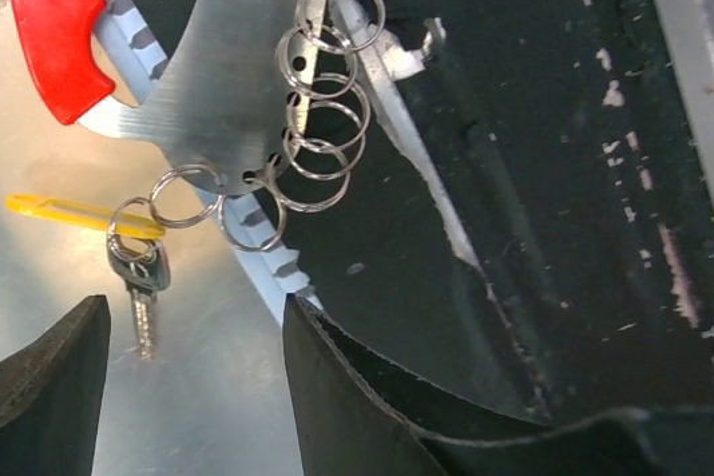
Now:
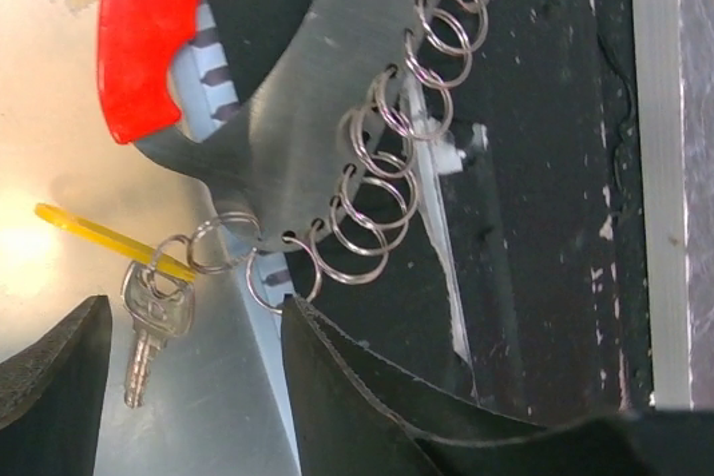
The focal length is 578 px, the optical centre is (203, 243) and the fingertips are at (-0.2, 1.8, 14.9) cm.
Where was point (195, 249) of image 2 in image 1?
[158, 206]
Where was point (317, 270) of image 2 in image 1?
[279, 206]
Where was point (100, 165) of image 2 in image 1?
[60, 146]
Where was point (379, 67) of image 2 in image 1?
out of view
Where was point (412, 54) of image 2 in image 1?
out of view
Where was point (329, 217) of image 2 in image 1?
[284, 150]
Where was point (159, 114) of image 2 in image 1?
[92, 89]
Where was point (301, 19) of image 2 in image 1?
out of view
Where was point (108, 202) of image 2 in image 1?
[77, 178]
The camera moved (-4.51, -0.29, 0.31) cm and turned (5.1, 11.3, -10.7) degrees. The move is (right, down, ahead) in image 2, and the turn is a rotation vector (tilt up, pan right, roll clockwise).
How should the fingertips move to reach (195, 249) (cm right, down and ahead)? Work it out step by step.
In image 1: (158, 206)
Lens distortion: small
With the camera's turn undone = (158, 206) rotated by (-5.1, -11.3, 10.7) degrees = (44, 238)
Disparity in x = 44 - 195 = -151 px
Pixels from centre = 44 - 203 = -159 px
Depth = (focal length * move right - pixels from centre * move ahead) / disparity = (578 * (-4.51) - (-159) * 0.31) / (-151) = (-2606.78 - (-49.29)) / (-151) = -2557.49 / (-151) = 16.9 cm
Right of the camera = (x - centre x) * depth / focal length = (195 - 203) * 16.9 / 578 = -0.2 cm
Down from the camera = (y - centre y) * depth / focal length = (249 - 243) * 16.9 / 578 = 0.2 cm
From the fingertips = (right, down, depth) - fingertips = (-0.2, 0.2, 16.9) - (-0.2, 1.8, 14.9) = (0.0, -1.6, 2.0) cm
Would closing now pinch that exact spot? no
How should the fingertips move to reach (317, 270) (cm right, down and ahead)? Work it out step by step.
In image 1: (279, 206)
Lens distortion: small
With the camera's turn undone = (279, 206) rotated by (-5.1, -11.3, 10.7) degrees = (166, 261)
Disparity in x = 166 - 317 = -151 px
Pixels from centre = 166 - 203 = -37 px
Depth = (focal length * move right - pixels from centre * move ahead) / disparity = (578 * (-4.51) - (-37) * 0.31) / (-151) = (-2606.78 - (-11.47)) / (-151) = -2595.31 / (-151) = 17.2 cm
Right of the camera = (x - centre x) * depth / focal length = (317 - 203) * 17.2 / 578 = 3.4 cm
Down from the camera = (y - centre y) * depth / focal length = (270 - 243) * 17.2 / 578 = 0.8 cm
From the fingertips = (right, down, depth) - fingertips = (3.4, 0.8, 17.2) - (-0.2, 1.8, 14.9) = (3.6, -1.0, 2.3) cm
Would closing now pinch that exact spot? no
